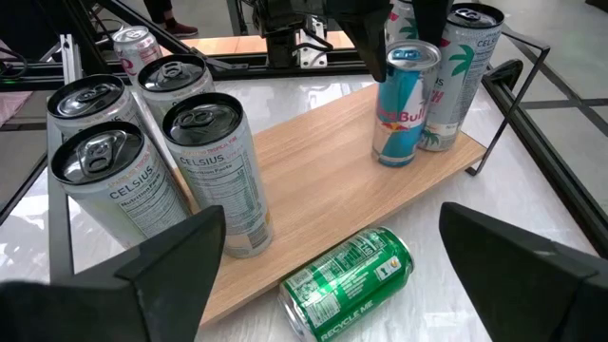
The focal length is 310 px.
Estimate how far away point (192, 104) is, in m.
0.216
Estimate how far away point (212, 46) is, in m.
0.687
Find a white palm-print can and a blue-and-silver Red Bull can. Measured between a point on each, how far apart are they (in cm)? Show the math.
White palm-print can: at (457, 77), depth ≈ 29.6 cm
Blue-and-silver Red Bull can: at (402, 108), depth ≈ 29.6 cm
Difference in the image plane ≈ 6.3 cm
Depth difference = 29.6 − 29.6 = 0.0 cm
Straight-line distance = √(difference in the image plane² + depth difference²) = √(6.3² + 0.0²) = 6.3 cm
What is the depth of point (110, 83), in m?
0.243
